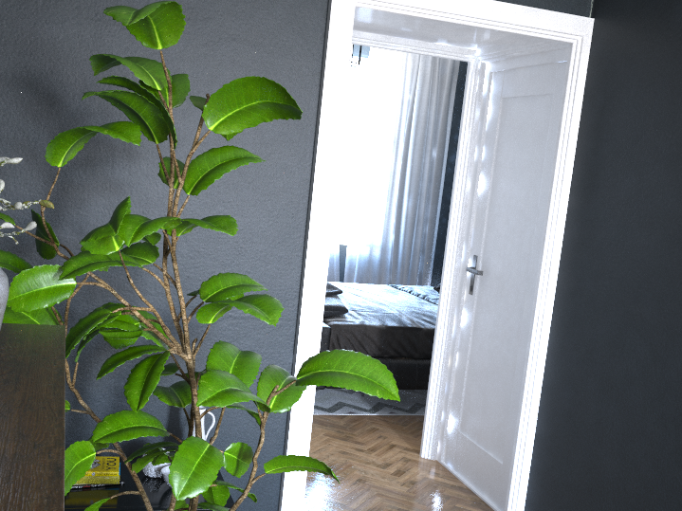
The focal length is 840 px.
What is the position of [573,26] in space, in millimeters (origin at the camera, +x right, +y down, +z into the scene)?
(959, -946, 3511)

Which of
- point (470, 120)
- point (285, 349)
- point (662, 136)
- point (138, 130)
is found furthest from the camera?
point (470, 120)

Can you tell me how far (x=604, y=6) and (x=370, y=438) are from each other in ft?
8.85

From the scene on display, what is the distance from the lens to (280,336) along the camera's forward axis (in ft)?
11.0

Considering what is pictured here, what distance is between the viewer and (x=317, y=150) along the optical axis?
10.7ft

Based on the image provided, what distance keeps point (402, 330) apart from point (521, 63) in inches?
81.9

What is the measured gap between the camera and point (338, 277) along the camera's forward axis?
819 cm

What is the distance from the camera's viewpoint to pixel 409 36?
420 centimetres

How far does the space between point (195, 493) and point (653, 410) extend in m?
1.81

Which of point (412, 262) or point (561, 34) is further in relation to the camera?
point (412, 262)

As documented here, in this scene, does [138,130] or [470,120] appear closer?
[138,130]

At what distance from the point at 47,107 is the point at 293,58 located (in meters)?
0.91

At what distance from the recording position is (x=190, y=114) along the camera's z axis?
3.12 meters

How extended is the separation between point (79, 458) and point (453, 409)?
2769mm

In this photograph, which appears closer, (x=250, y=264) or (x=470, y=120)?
(x=250, y=264)

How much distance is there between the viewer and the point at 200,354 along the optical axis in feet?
10.7

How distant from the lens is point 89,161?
3033 mm

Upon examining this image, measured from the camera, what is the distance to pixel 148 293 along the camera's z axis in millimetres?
3157

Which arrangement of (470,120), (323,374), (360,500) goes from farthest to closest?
(470,120) > (360,500) > (323,374)

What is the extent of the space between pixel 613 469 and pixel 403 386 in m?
2.36

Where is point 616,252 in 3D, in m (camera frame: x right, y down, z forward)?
(1.07, -0.01, 3.28)

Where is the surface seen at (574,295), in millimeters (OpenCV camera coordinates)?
(977, 168, 3521)

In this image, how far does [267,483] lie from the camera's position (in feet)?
11.2
